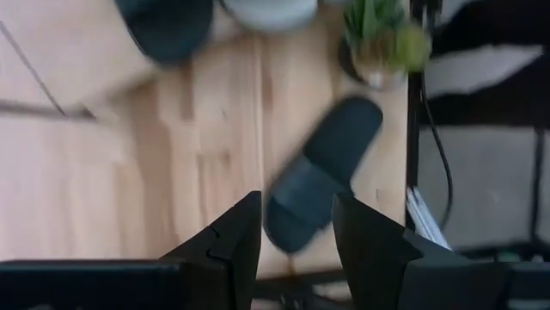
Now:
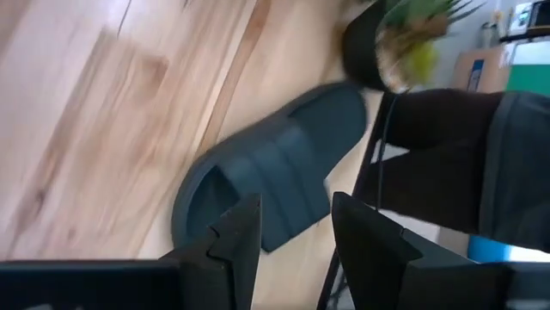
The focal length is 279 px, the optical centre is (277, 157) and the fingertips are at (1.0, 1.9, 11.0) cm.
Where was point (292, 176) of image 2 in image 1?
[316, 189]
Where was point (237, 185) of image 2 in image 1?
[288, 207]
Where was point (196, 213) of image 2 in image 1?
[278, 234]
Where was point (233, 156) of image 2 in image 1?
[279, 189]
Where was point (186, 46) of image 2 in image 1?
[234, 138]
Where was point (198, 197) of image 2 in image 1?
[272, 222]
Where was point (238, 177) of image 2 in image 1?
[285, 202]
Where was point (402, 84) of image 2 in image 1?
[394, 75]
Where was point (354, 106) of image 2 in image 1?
[364, 107]
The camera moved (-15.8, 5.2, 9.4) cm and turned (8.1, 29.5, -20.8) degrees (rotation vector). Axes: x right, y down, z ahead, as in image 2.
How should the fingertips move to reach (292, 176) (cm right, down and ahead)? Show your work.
Same point in image 1: (316, 189)
Lens distortion: small
Corrected for the turn = (316, 189) rotated by (-8.1, -29.5, 20.8) degrees = (145, 219)
Disparity in x = 145 − 292 = -147 px
Pixels from centre = 145 − 277 = -132 px
Depth = (focal length × move right − pixels from centre × move ahead) ÷ disparity = (279 × (-15.8) − (-132) × 9.4) ÷ (-147) = (-4408.2 − (-1240.8)) ÷ (-147) = -3167.4 ÷ (-147) = 21.5 cm
Right of the camera = (x − centre x) × depth ÷ focal length = (292 − 277) × 21.5 ÷ 279 = 1.2 cm
Down from the camera = (y − centre y) × depth ÷ focal length = (176 − 157) × 21.5 ÷ 279 = 1.5 cm
Offset = (right, down, depth) − fingertips = (1.2, 1.5, 21.5) − (1.0, 1.9, 11.0) = (0.2, -0.4, 10.5) cm
Between the fingers? no
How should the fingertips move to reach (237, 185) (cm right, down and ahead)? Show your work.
Same point in image 1: (288, 207)
Lens distortion: small
Corrected for the turn = (288, 207) rotated by (-8.1, -29.5, 20.8) degrees = (102, 231)
Disparity in x = 102 − 237 = -135 px
Pixels from centre = 102 − 277 = -175 px
Depth = (focal length × move right − pixels from centre × move ahead) ÷ disparity = (279 × (-15.8) − (-175) × 9.4) ÷ (-135) = (-4408.2 − (-1645)) ÷ (-135) = -2763.2 ÷ (-135) = 20.5 cm
Right of the camera = (x − centre x) × depth ÷ focal length = (237 − 277) × 20.5 ÷ 279 = -2.9 cm
Down from the camera = (y − centre y) × depth ÷ focal length = (185 − 157) × 20.5 ÷ 279 = 2.1 cm
Offset = (right, down, depth) − fingertips = (-2.9, 2.1, 20.5) − (1.0, 1.9, 11.0) = (-3.9, 0.2, 9.5) cm
Between the fingers? no
